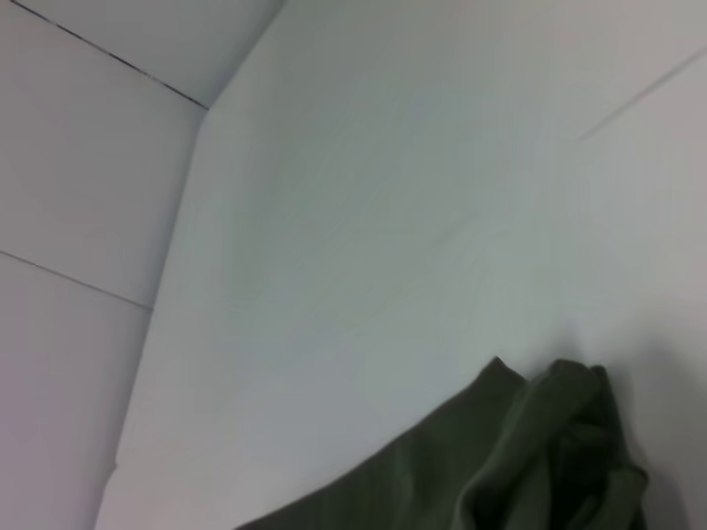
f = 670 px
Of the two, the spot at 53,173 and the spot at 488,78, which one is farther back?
spot at 53,173

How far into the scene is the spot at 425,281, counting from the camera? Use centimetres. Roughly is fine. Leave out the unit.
40

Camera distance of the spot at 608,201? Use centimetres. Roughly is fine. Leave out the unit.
30

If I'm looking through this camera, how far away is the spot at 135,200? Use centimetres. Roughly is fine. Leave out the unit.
98

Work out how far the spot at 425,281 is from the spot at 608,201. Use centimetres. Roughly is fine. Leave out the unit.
13

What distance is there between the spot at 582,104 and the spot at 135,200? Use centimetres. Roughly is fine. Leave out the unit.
78

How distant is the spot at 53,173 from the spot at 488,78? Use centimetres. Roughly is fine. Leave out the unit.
70

